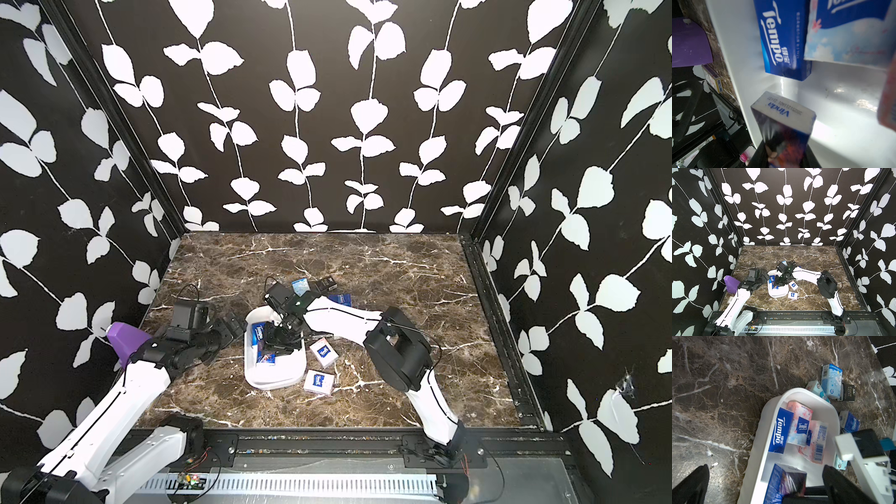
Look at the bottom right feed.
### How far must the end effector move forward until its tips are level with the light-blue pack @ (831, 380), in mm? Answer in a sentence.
Only counting the approach direction, the light-blue pack @ (831, 380) is forward of the fingertip plane by 210 mm.

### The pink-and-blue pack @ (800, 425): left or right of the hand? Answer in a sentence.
To center on the pink-and-blue pack @ (800, 425), the arm must translate right.

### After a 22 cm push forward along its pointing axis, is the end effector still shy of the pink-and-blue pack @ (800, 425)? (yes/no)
no

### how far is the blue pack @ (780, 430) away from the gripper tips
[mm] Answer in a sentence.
Measured at the fingertips, my distance to the blue pack @ (780, 430) is 96 mm.

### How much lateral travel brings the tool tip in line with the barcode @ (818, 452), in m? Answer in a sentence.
With respect to the gripper tips, the lateral displacement of the barcode @ (818, 452) is 0.093 m to the right.

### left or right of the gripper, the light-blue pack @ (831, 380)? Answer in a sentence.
Horizontally, the light-blue pack @ (831, 380) is offset from the gripper to the right.

